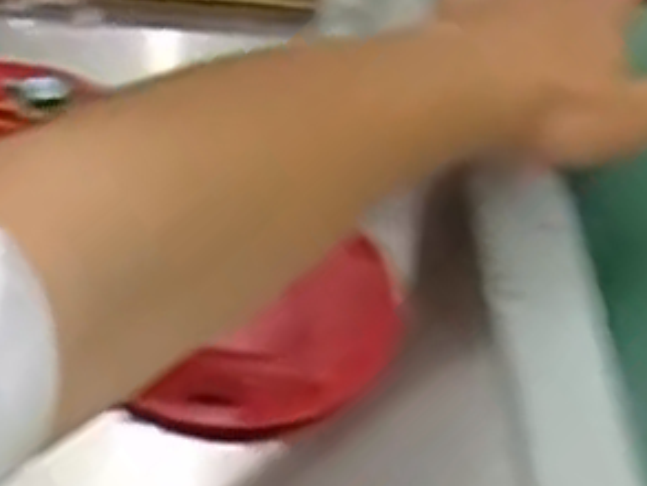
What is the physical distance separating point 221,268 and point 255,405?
139 mm

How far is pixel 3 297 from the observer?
274 millimetres

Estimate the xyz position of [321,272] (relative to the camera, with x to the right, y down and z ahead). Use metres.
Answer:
(-0.001, 0.011, 0.510)

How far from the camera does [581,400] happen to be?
49.5 centimetres

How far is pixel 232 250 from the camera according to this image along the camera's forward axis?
1.168ft

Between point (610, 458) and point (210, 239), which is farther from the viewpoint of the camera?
point (610, 458)

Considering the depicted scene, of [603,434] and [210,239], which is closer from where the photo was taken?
[210,239]

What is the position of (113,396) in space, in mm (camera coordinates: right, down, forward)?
(-48, 35, 322)

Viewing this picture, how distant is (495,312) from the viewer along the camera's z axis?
1.725ft

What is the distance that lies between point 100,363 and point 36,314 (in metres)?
0.031

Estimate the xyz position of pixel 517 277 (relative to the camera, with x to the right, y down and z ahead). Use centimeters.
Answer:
(7.2, 1.3, 53.3)

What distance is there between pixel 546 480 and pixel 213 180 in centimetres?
19.1

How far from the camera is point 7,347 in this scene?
0.886ft

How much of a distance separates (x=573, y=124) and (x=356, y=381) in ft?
0.389

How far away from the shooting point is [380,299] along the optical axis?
517 millimetres

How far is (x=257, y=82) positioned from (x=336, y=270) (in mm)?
159

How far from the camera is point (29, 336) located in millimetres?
277

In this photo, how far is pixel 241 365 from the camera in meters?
0.481

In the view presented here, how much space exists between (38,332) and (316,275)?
0.766 ft

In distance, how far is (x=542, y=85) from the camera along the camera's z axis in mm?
503
